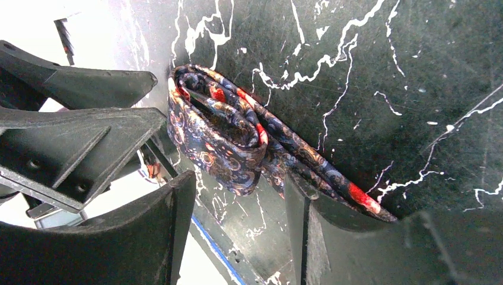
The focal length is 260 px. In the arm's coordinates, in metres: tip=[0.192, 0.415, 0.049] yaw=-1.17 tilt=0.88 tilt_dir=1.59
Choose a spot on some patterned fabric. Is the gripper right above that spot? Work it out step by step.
Patterned fabric: pixel (231, 136)
Where the gripper would land: (238, 175)
Gap right in the image ≈ -0.010 m
Gap up in the image ≈ 0.020 m
Image right, in the arm's axes = (cos(yaw), sin(yaw)) = (cos(-1.17), sin(-1.17)) = (0.390, -0.921)
Image up, in the arm's axes = (-sin(yaw), cos(yaw)) = (0.921, 0.390)
Move = gap right · image right + gap up · image up = -0.010 · (0.390, -0.921) + 0.020 · (0.921, 0.390) = (0.015, 0.017) m
Target = tip + move = (0.192, 0.415) + (0.015, 0.017) = (0.207, 0.432) m
Length of the move = √(0.015² + 0.017²) = 0.023 m
Lined up (within 0.02 m)? 0.023 ≥ 0.02, so no
